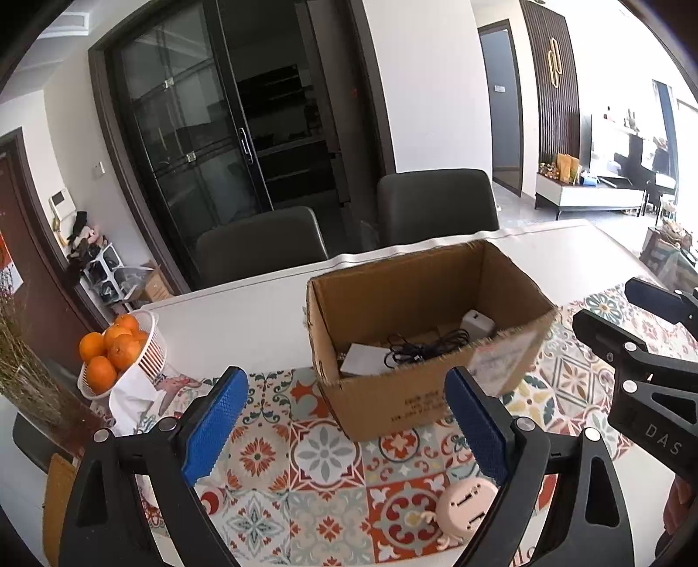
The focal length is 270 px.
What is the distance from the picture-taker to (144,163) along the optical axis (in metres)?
1.130

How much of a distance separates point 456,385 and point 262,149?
3.458 meters

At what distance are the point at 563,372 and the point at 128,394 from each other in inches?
24.34

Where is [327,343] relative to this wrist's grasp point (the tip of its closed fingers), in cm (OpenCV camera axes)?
(-2.3, 2.2, 19.7)

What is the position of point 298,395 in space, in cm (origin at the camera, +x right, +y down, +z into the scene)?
(-6.9, 14.3, 36.8)

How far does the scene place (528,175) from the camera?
2154 mm

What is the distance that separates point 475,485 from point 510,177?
152.18 inches

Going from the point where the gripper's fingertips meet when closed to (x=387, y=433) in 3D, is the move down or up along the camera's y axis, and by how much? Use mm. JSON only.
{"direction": "down", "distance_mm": 128}

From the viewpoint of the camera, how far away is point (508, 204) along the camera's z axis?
235.5cm

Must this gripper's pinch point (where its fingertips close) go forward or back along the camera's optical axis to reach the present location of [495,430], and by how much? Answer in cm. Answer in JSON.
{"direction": "back", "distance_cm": 6.4}

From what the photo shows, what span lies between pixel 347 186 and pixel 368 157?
0.227 metres

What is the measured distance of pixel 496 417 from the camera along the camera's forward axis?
0.071 metres

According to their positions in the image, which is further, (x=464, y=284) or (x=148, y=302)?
(x=148, y=302)

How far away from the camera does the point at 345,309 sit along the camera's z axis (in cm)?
34.5

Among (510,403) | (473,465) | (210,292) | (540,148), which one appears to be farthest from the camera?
(540,148)

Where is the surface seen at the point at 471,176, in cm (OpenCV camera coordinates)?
(38.6, -37.0, 70.2)

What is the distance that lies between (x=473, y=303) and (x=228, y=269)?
1.993 feet

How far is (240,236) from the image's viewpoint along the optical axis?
662 millimetres

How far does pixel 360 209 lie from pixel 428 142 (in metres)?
0.620

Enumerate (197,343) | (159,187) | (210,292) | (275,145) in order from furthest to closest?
(275,145) > (159,187) > (210,292) > (197,343)

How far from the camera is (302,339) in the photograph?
455 mm

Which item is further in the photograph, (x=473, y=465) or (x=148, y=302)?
(x=148, y=302)

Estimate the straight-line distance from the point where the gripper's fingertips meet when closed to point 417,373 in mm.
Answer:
98

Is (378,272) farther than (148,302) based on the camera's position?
No

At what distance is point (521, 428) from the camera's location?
0.063 meters

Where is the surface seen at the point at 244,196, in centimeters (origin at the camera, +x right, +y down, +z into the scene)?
(-59.1, -58.2, 140.3)

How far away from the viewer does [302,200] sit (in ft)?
10.129
